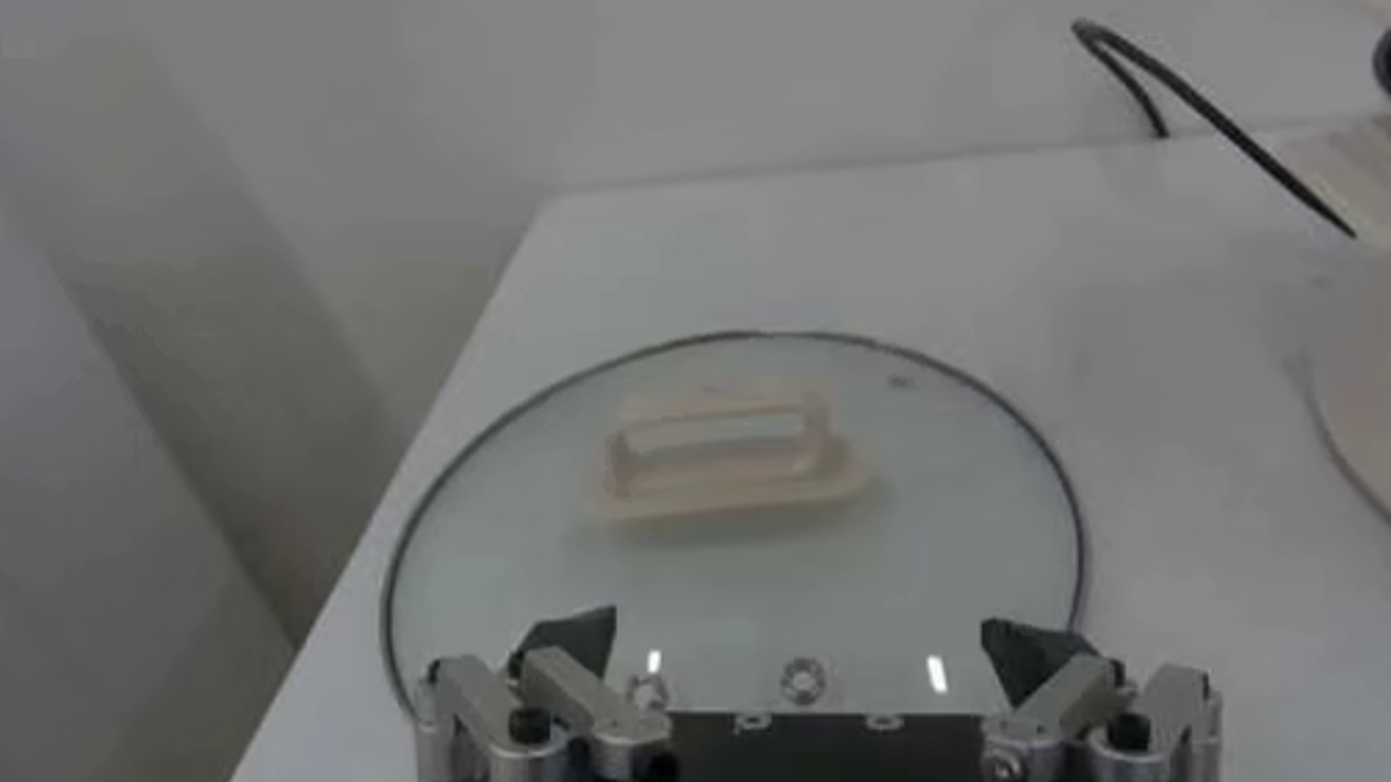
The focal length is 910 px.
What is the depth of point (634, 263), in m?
0.579
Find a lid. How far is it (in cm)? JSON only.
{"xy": [814, 601], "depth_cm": 34.1}
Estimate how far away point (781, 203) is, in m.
0.629
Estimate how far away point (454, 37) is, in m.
0.613
